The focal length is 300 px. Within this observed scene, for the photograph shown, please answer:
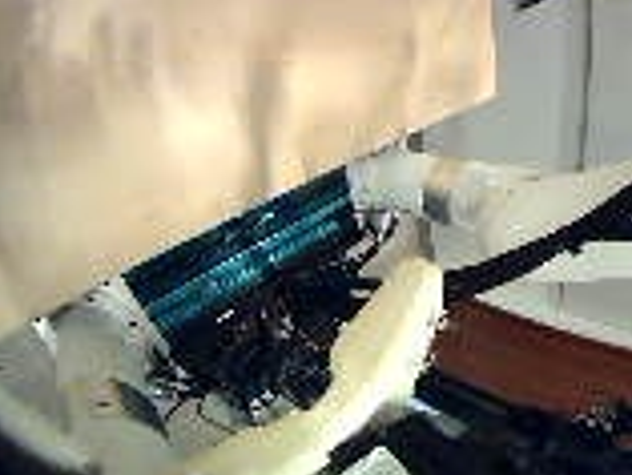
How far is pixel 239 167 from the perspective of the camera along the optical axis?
1.073 ft

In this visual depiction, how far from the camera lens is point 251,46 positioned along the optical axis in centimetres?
27.7

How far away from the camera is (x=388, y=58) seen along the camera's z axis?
0.37 metres

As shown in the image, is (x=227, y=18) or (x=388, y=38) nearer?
(x=227, y=18)

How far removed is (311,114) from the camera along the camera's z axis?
1.142 ft

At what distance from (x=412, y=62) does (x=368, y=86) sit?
0.10 meters

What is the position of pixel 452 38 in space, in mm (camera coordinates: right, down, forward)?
(229, -357, 432)

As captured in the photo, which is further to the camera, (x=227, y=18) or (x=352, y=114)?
(x=352, y=114)

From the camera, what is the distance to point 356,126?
0.39 metres

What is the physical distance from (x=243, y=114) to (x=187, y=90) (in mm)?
62

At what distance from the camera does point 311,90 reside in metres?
0.33

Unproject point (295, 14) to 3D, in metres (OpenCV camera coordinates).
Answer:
(-0.040, -0.230, 0.282)

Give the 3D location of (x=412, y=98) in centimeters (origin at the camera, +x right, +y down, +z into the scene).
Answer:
(14.4, -21.6, 43.3)

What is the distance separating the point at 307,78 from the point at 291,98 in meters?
0.03

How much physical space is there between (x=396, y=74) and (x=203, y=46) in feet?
0.90

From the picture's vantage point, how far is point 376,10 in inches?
12.94

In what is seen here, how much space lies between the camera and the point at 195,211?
31.8 centimetres

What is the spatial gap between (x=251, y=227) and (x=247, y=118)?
15.2cm

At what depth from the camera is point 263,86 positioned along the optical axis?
0.996ft

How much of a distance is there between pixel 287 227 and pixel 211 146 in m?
0.17

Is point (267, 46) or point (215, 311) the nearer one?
point (267, 46)
